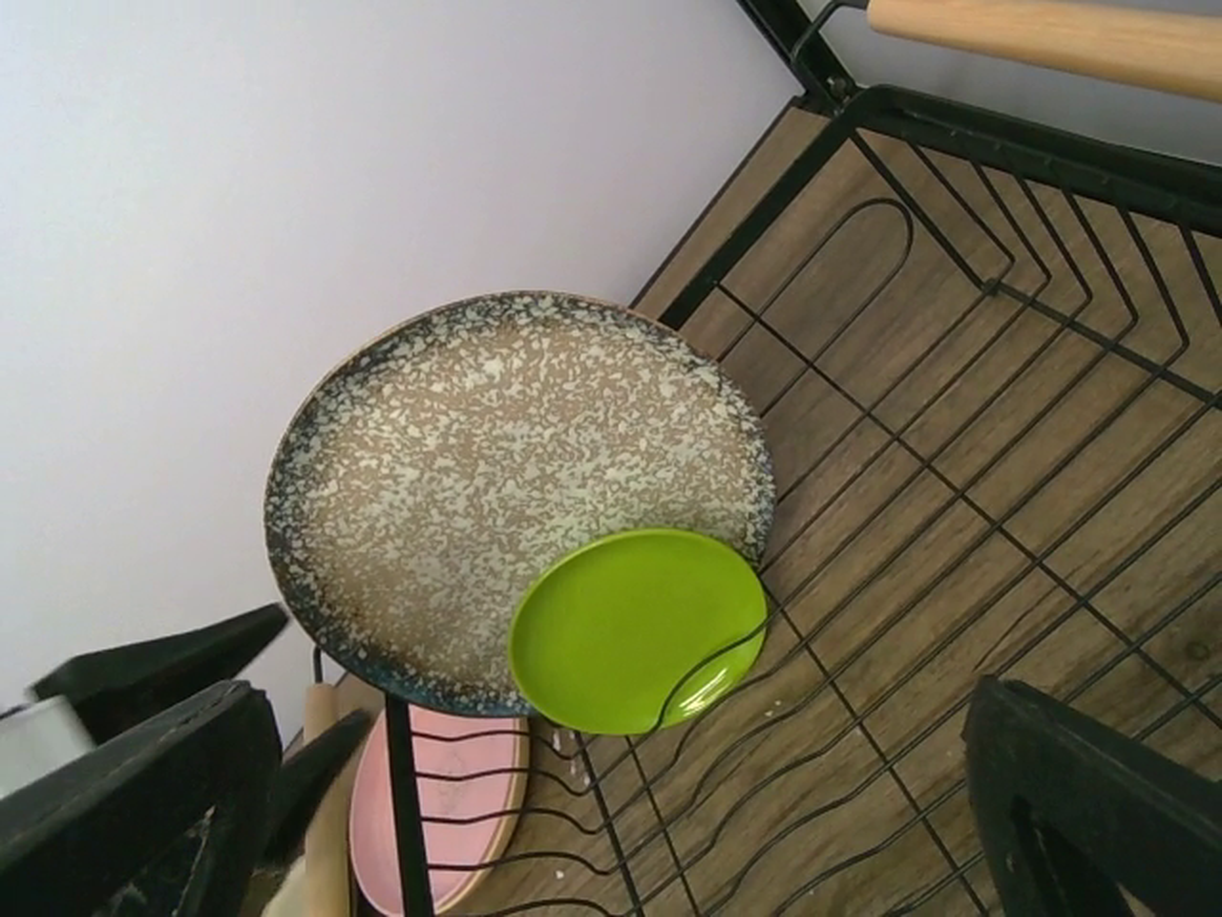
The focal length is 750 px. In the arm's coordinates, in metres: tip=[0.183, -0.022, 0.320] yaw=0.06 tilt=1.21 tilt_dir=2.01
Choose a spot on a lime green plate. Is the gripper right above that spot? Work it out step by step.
Lime green plate: pixel (638, 606)
Where the gripper would land: (1209, 903)
Error right in the image: about -0.206 m
Error up in the image: about 0.155 m
Image right, in the arm's axes = (cos(yaw), sin(yaw)) = (cos(0.06), sin(0.06)) = (0.998, 0.060)
Image up, in the arm's axes = (-sin(yaw), cos(yaw)) = (-0.060, 0.998)
Move = error right * image right + error up * image up = -0.206 * (0.998, 0.060) + 0.155 * (-0.060, 0.998) = (-0.215, 0.142) m
Goal = tip + move = (0.183, -0.022) + (-0.215, 0.142) = (-0.032, 0.120) m
Distance to move = sqrt((-0.215)^2 + 0.142^2) = 0.258 m
Lined up (within 0.02 m)? 0.258 >= 0.02, so no
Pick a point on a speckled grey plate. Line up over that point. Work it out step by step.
Speckled grey plate: pixel (510, 428)
Where the gripper would land: (1209, 903)
Error right in the image: about -0.187 m
Error up in the image: about 0.211 m
Image right, in the arm's axes = (cos(yaw), sin(yaw)) = (cos(0.06), sin(0.06)) = (0.998, 0.060)
Image up, in the arm's axes = (-sin(yaw), cos(yaw)) = (-0.060, 0.998)
Move = error right * image right + error up * image up = -0.187 * (0.998, 0.060) + 0.211 * (-0.060, 0.998) = (-0.199, 0.199) m
Goal = tip + move = (0.183, -0.022) + (-0.199, 0.199) = (-0.016, 0.177) m
Distance to move = sqrt((-0.199)^2 + 0.199^2) = 0.281 m
Lined up before the move (within 0.02 m)? 0.281 >= 0.02, so no
